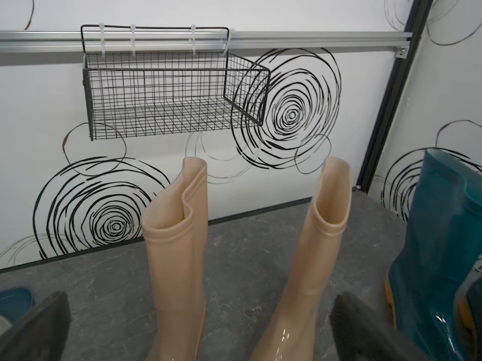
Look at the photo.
- From the tips of the fingers, how far is it to the beige boot at (x=282, y=359)? A rough figure will do.
- 377 mm.
